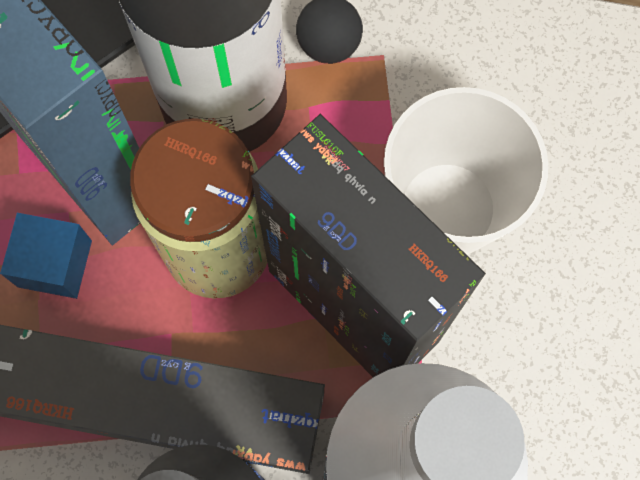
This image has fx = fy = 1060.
Need the farther of the jar near column 200, row 206 and the cup near column 468, row 163 from the camera.
It's the cup.

What's the depth to the box near column 359, row 250 in m?
Close to 0.432 meters.

From the camera's point of view, how much farther is the spot at column 287, row 58 than the spot at column 285, row 234 in m?
The spot at column 287, row 58 is farther by 0.169 meters.

How far do you reckon the spot at column 248, row 2 is from the spot at column 181, row 370 in m?
I'd say 0.200 meters.

Depth reading at the spot at column 248, row 2 in m?
0.463 meters or so.

Of the two, the spot at column 333, row 30 and the spot at column 270, row 42, which is closest to the camera?
The spot at column 270, row 42, I think.

How far is the jar near column 200, row 206 to the cup near column 468, row 163 in m?
Just about 0.197 meters.

